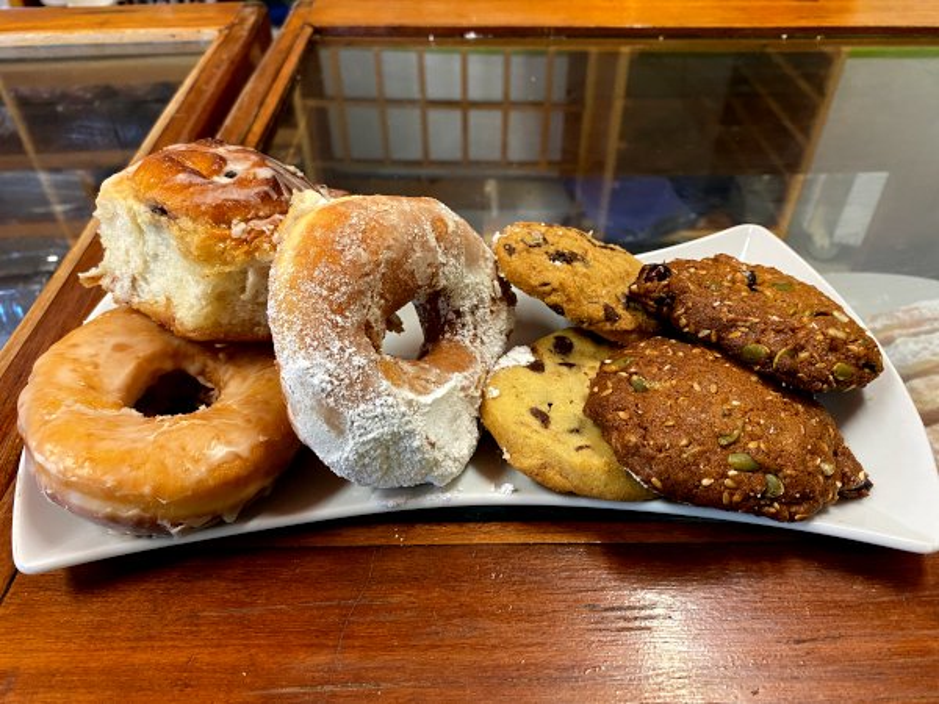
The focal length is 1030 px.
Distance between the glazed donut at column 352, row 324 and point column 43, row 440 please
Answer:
110mm
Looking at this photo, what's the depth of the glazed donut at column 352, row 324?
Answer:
332mm
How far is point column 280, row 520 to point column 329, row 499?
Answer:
18mm
